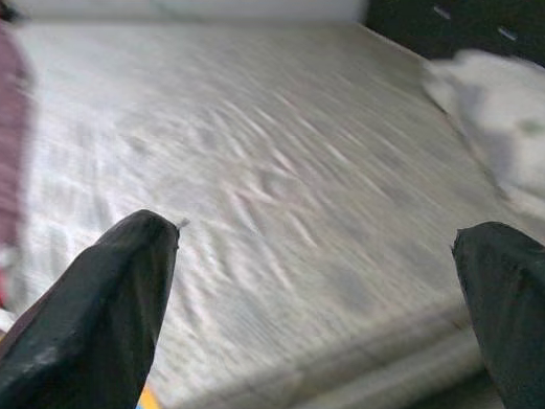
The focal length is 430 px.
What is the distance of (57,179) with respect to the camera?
0.720 m

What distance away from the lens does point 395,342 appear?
1.787 ft

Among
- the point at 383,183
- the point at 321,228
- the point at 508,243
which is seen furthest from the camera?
the point at 383,183

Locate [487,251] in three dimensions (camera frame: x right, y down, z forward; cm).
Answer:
(4.4, 1.0, 8.6)

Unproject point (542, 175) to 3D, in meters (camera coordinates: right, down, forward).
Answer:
(0.508, -0.055, 0.791)

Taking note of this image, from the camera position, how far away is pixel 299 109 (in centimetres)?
106.0

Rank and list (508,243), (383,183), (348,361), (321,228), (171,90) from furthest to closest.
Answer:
(171,90) > (383,183) > (321,228) > (348,361) > (508,243)

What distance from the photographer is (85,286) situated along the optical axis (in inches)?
2.59

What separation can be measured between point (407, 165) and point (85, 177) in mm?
626

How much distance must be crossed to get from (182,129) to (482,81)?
2.372 ft

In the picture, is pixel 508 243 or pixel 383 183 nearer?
pixel 508 243

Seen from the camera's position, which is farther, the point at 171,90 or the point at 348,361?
the point at 171,90

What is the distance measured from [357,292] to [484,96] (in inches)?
25.92

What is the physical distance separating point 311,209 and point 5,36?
3.040 feet

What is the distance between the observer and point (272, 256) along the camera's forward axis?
0.627 m

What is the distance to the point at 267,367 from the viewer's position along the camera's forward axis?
0.482 metres

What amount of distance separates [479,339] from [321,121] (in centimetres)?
95.2

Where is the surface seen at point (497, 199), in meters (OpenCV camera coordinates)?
(0.448, -0.010, 0.839)

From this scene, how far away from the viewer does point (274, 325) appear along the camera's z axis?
1.739 ft

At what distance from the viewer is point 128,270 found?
7.3 centimetres

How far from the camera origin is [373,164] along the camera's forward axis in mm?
884

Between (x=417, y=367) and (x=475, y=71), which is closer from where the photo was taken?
(x=417, y=367)

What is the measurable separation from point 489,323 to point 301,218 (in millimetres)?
623
